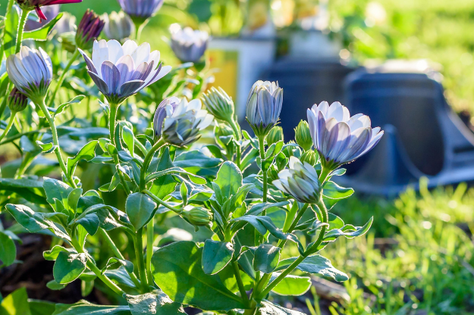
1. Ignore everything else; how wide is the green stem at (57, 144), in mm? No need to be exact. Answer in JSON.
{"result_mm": 3}
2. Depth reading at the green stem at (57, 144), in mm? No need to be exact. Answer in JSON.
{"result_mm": 581}
